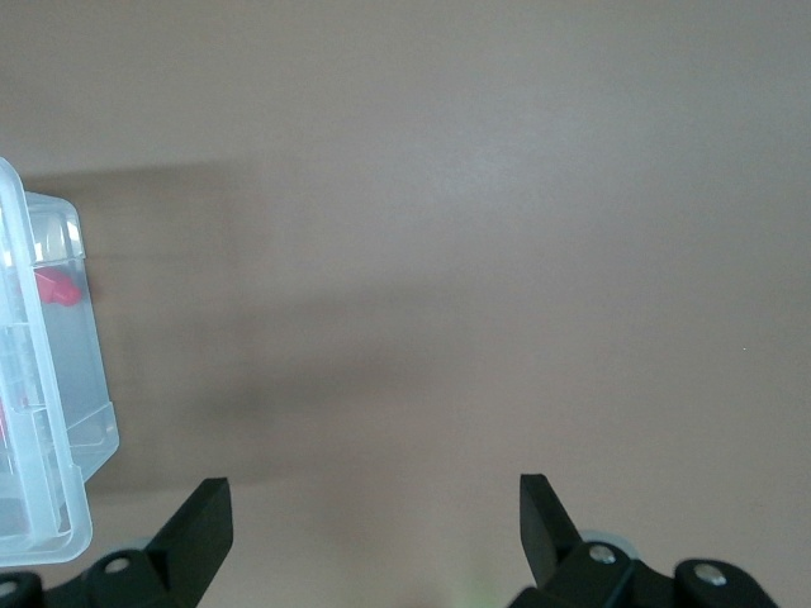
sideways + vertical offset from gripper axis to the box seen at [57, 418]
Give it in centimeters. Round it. Go 32 cm to the left and 8 cm down.
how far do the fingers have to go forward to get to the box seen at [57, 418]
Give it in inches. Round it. 11 in from the fingertips.
